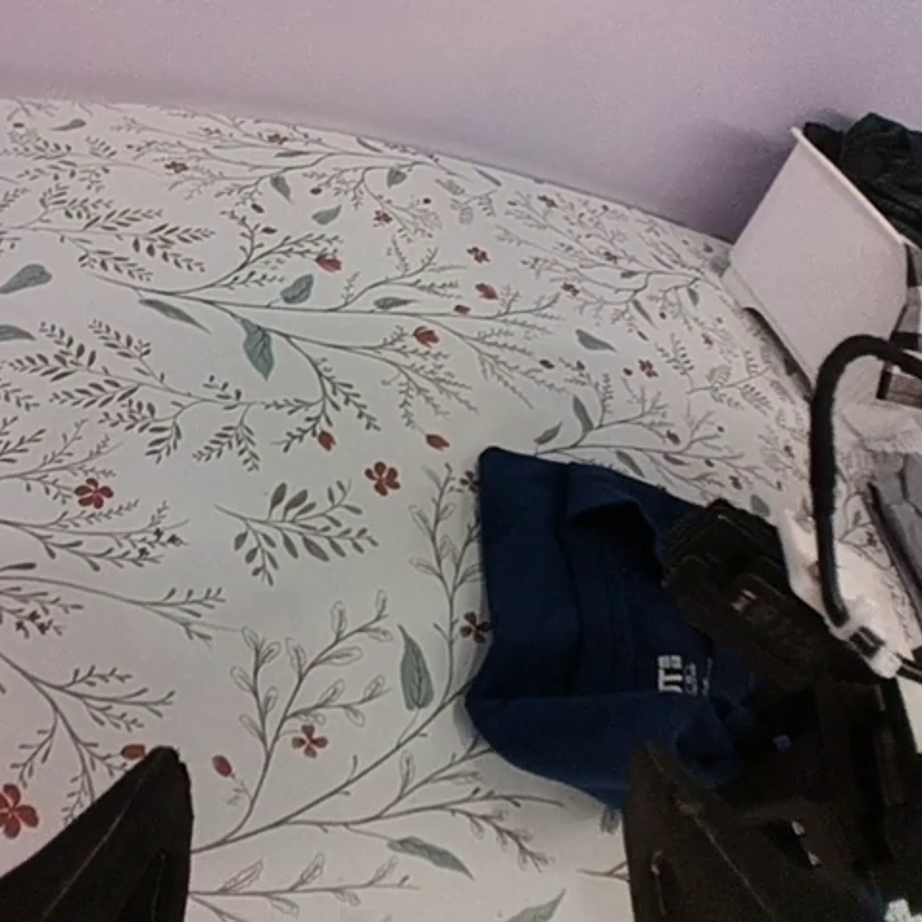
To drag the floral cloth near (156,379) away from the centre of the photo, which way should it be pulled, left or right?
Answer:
left
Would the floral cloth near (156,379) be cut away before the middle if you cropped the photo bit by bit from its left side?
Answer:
yes
